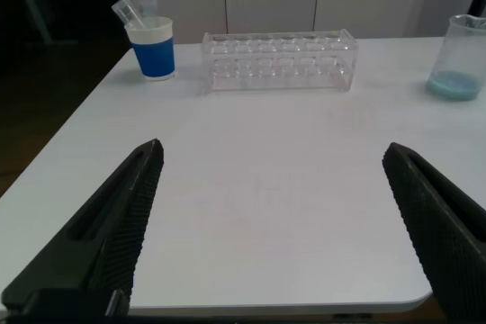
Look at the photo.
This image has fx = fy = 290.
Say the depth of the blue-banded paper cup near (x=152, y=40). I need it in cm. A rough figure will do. 47 centimetres
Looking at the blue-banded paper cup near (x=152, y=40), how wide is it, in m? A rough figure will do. 0.07 metres
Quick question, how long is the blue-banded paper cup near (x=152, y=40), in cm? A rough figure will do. 11 centimetres
